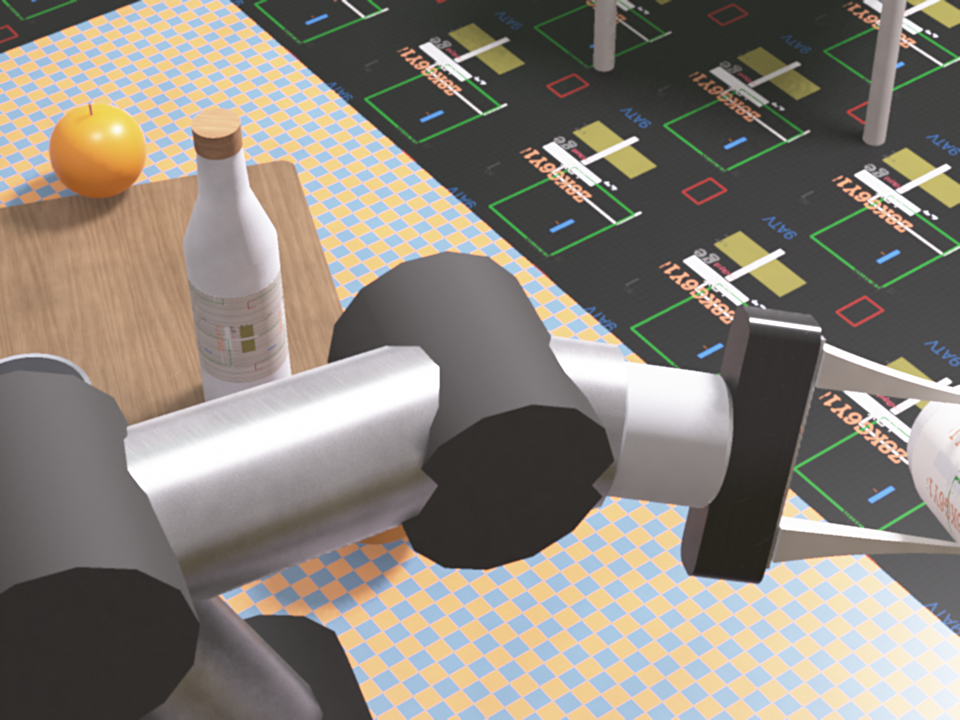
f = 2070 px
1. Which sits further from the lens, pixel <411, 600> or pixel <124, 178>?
pixel <124, 178>
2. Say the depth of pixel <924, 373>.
approx. 2.35 m
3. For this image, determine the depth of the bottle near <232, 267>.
approx. 1.31 m
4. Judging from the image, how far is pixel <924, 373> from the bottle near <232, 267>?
approx. 1.24 m
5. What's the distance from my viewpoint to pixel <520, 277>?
approx. 1.51 m
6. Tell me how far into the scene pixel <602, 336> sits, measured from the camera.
approx. 1.46 m
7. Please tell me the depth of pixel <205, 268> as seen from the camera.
approx. 1.31 m
